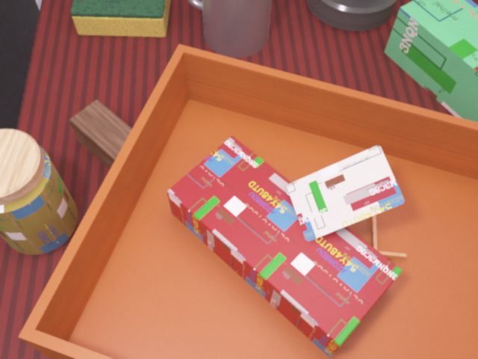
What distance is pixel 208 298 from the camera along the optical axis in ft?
1.484

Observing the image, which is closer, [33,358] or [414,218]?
[33,358]

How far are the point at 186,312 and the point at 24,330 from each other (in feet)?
0.440

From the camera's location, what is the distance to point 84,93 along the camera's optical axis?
57.0cm

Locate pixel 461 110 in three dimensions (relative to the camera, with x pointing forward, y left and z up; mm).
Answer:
(546, -237, 73)

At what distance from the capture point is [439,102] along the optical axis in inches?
22.40

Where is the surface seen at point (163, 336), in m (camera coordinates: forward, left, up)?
(0.435, 0.063, -0.133)

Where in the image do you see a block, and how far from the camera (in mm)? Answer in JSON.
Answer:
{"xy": [100, 132], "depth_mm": 496}

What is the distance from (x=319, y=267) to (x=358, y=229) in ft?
0.283

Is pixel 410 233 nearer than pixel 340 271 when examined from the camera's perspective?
No

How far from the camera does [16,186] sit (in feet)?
1.260

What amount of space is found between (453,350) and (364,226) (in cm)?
13.0

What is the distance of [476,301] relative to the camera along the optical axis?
0.454m

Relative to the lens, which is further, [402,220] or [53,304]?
[402,220]

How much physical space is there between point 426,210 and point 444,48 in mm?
168

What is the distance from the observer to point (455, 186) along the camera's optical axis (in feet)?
1.682

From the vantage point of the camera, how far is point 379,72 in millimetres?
591

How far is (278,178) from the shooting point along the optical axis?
1.515 feet
